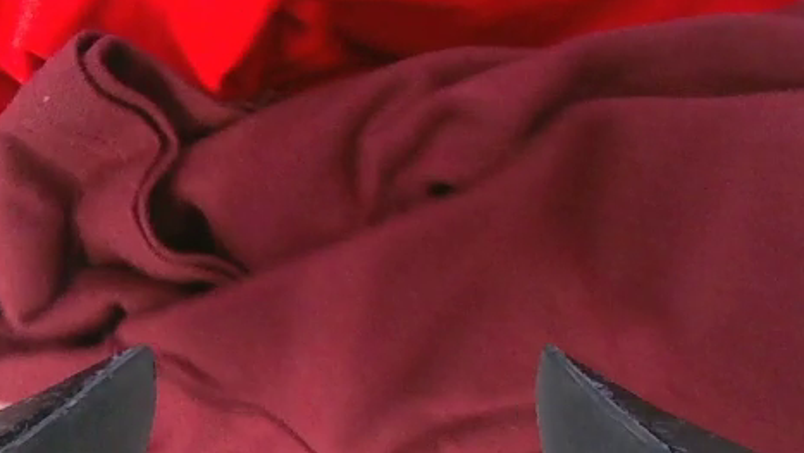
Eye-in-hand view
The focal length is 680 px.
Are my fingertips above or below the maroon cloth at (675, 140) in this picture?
below

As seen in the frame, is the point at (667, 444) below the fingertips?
yes

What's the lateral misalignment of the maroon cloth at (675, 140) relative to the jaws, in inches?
right: 3.3

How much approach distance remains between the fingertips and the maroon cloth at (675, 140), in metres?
0.057

